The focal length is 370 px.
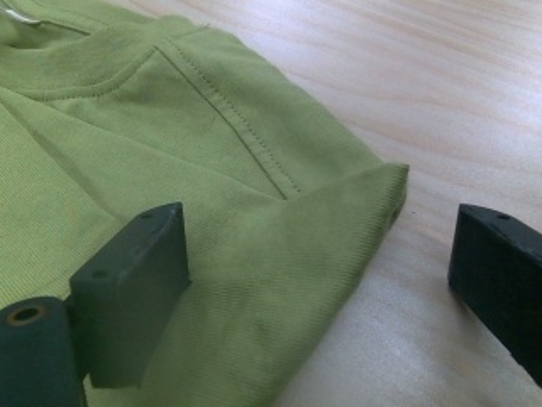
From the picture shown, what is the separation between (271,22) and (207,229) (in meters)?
0.11

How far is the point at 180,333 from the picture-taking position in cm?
9.0

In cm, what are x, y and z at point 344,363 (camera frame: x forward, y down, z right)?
(9.3, 4.1, 1.9)

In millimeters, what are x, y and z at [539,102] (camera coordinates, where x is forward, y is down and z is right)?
(132, -38, 100)

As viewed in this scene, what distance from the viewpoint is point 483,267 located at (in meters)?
0.08

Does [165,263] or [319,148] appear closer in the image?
[165,263]

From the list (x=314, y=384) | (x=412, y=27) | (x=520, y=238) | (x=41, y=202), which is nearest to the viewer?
(x=520, y=238)

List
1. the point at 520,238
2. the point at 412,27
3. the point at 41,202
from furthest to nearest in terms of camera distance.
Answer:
the point at 412,27 > the point at 41,202 > the point at 520,238

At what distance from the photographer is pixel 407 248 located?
0.350ft

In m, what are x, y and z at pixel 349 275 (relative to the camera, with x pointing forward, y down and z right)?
(0.091, 0.018, 0.020)

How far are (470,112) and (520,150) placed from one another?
22mm

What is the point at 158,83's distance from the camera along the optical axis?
5.37 inches

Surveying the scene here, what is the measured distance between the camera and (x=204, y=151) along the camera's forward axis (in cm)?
12.0

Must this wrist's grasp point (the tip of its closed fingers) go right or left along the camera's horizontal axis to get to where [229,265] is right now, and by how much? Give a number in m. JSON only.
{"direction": "left", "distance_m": 0.024}

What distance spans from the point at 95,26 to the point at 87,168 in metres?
0.08

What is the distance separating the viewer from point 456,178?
118mm

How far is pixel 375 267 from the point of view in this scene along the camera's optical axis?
0.329ft

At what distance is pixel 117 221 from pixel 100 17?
0.11 m

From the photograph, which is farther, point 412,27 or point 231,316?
point 412,27

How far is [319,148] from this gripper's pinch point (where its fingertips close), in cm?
2.6

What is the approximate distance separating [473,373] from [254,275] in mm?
60

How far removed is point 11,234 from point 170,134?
0.06 m

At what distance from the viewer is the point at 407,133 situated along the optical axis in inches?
5.04

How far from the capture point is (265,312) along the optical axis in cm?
8.8

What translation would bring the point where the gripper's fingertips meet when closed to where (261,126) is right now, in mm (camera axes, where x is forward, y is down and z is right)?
(11, -34, -16)

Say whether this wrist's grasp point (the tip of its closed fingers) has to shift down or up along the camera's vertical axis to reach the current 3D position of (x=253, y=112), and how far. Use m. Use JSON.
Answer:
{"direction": "up", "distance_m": 0.039}
